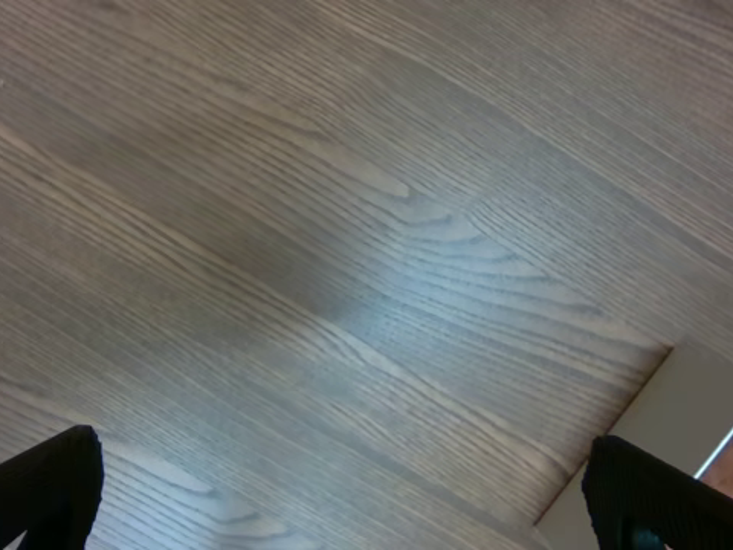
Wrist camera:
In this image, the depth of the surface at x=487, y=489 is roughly 41.2 centimeters.
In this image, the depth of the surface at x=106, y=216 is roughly 36.9 centimeters.
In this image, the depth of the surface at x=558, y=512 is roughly 40.6 centimeters.
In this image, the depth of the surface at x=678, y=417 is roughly 36.5 centimeters.
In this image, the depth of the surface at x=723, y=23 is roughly 40.9 centimeters.
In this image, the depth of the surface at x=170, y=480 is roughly 38.5 centimeters.
